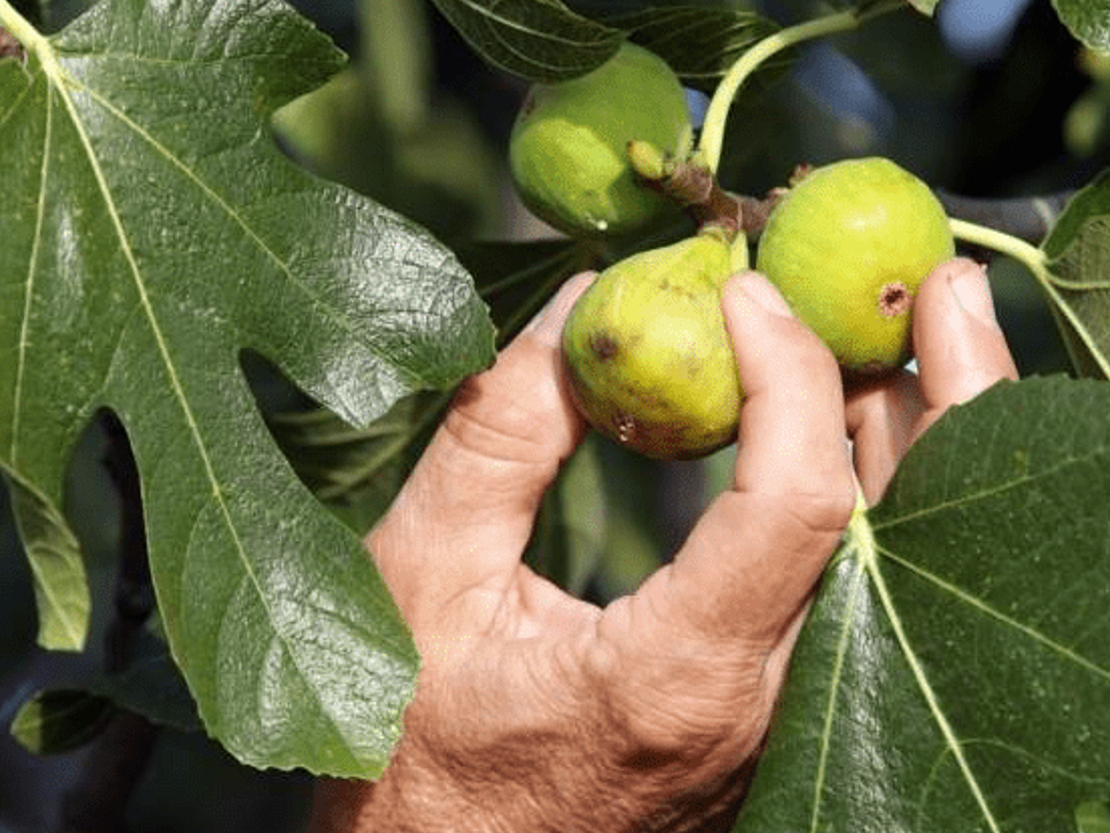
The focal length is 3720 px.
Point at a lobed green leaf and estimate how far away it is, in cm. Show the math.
Location: (165, 320)
Opposite edges: (75, 25), (340, 773)
Size in pixels = sqrt((340 - 75)^2 + (773 - 25)^2) = 794 px
Real size: about 15.4 cm
Depth = focal length * real size / size in pixels = 3720 * 15.4 / 794 = 72.2 cm
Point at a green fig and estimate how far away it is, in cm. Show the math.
Location: (660, 349)
Opposite edges: (644, 453), (678, 242)
Size in pixels = sqrt((678 - 644)^2 + (453 - 242)^2) = 214 px
Real size: about 4.1 cm
Depth = focal length * real size / size in pixels = 3720 * 4.1 / 214 = 71.3 cm
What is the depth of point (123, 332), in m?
0.722
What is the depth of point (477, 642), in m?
0.766
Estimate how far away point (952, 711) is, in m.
0.721
